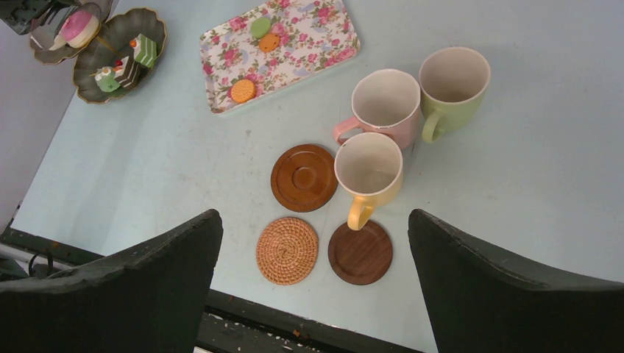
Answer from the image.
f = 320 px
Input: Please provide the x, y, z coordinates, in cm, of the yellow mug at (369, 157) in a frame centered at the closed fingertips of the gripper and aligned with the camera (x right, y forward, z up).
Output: (7.4, 27.6, 4.4)
